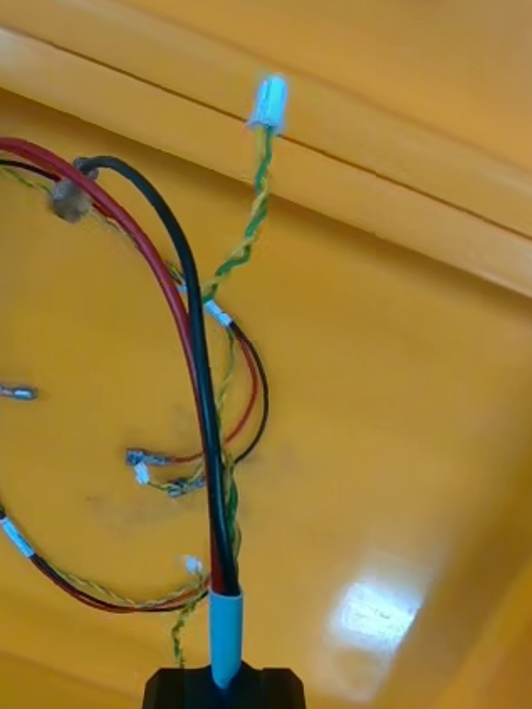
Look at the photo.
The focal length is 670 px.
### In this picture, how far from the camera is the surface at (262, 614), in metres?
0.316m.

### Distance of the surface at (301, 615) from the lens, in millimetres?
Looks like 316mm.

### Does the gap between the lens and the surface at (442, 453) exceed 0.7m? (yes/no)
No.

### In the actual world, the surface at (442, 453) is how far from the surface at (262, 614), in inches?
My estimate is 4.6in.

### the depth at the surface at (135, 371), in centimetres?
That's 27.2cm.

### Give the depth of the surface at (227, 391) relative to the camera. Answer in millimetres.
275mm, roughly.

